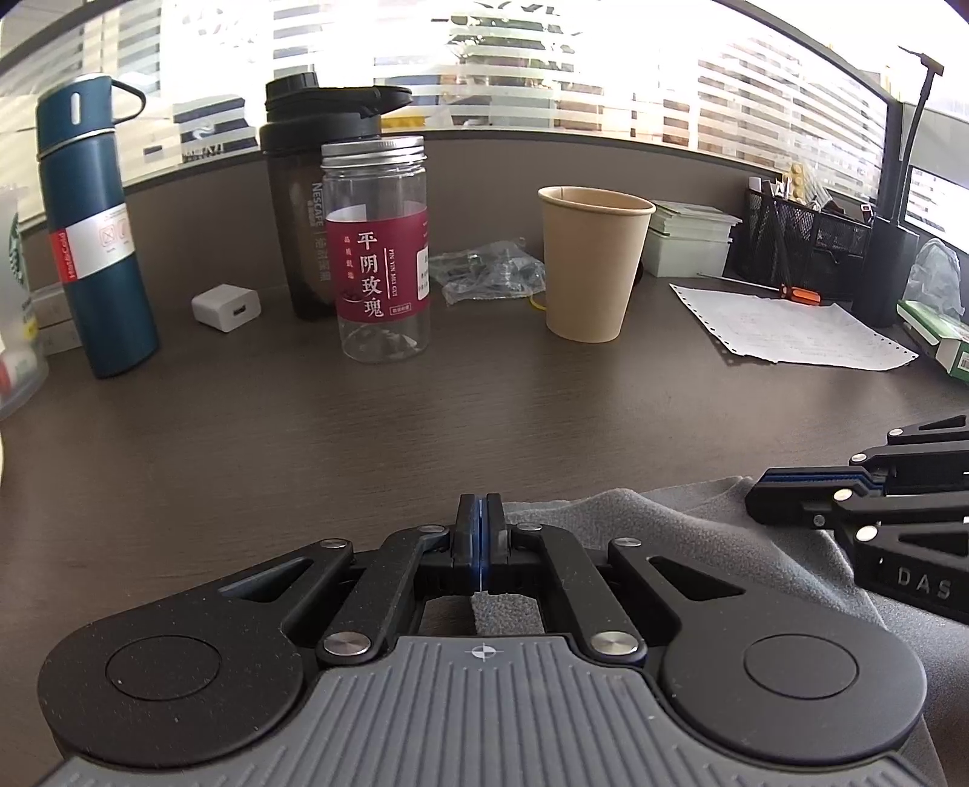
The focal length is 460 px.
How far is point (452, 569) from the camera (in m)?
0.095
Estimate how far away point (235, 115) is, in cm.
29.7
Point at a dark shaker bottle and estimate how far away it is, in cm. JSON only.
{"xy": [309, 182], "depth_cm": 26.2}
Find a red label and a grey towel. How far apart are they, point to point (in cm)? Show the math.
Red label: pixel (379, 255), depth ~ 23.5 cm
Grey towel: pixel (697, 539), depth ~ 15.0 cm
Offset across the image ~ 19.0 cm
Depth offset = 23.5 - 15.0 = 8.5 cm
Straight-line distance = sqrt(offset across the image**2 + depth offset**2) = sqrt(19.0**2 + 8.5**2) = 20.8 cm
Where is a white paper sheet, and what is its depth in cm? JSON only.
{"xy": [788, 327], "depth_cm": 33.8}
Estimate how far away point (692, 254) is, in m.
0.413
